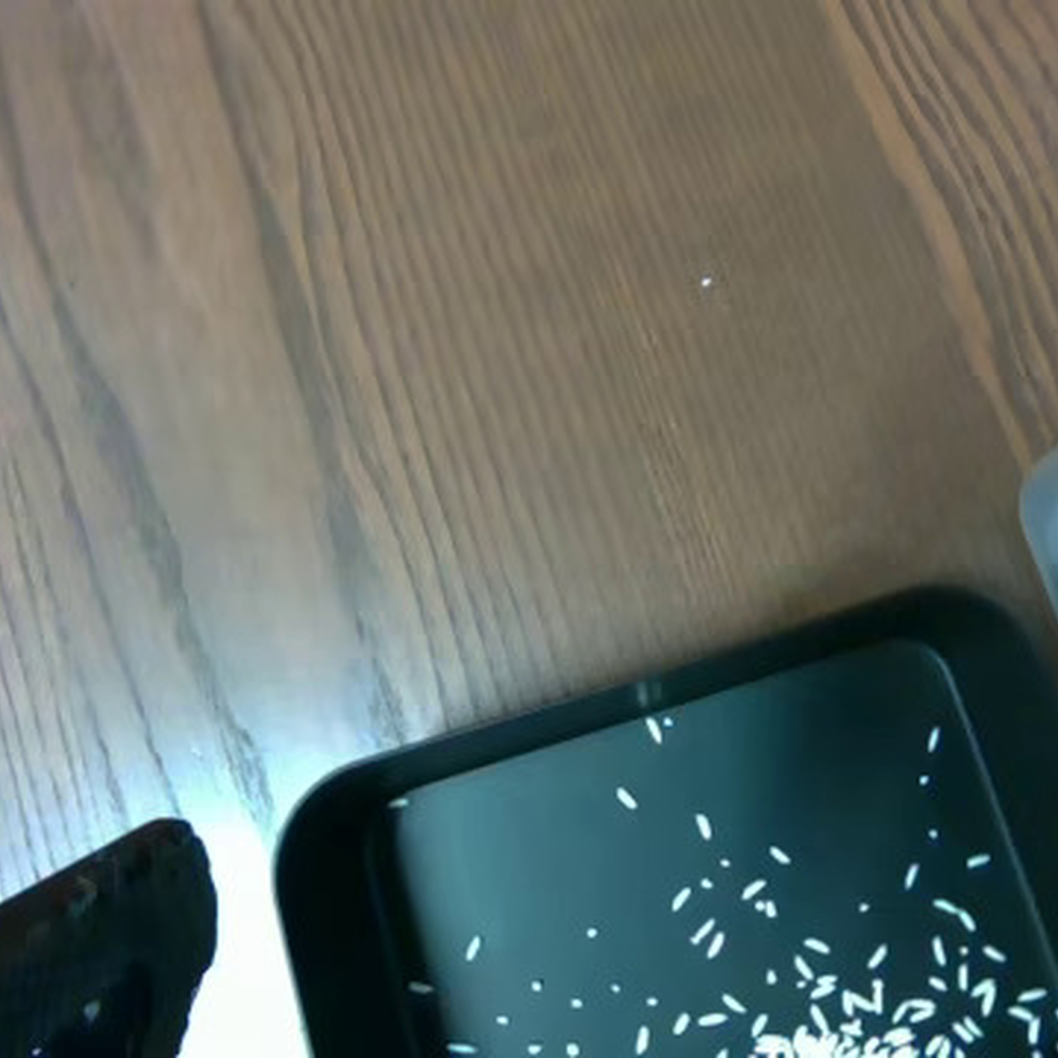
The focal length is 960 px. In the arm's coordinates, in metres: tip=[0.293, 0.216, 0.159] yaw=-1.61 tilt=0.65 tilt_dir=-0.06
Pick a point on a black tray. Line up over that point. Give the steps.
Black tray: pixel (471, 839)
Spot straight below the gripper: (625, 777)
Error right in the image ≈ -0.041 m
Error up in the image ≈ -0.017 m
Image right, in the arm's axes = (cos(yaw), sin(yaw)) = (cos(-1.61), sin(-1.61)) = (-0.039, -0.999)
Image up, in the arm's axes = (-sin(yaw), cos(yaw)) = (0.999, -0.039)
Move = error right × image right + error up × image up = -0.041 × (-0.039, -0.999) + (-0.017) × (0.999, -0.039) = (-0.015, 0.042) m
Goal = tip + move = (0.293, 0.216) + (-0.015, 0.042) = (0.278, 0.258) m
Distance to move = √((-0.015)² + 0.042²) = 0.045 m
Lined up to begin with (within 0.02 m)? 0.045 ≥ 0.02, so no
